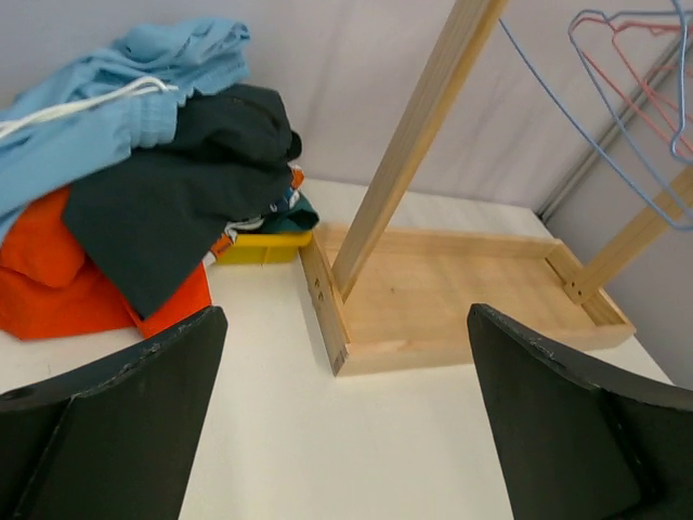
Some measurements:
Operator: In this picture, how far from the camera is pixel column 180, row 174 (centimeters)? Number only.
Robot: 43.8
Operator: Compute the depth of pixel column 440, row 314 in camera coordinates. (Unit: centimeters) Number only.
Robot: 65.9
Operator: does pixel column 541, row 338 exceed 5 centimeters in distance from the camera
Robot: Yep.
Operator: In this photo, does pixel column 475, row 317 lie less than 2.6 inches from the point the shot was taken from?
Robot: Nope.
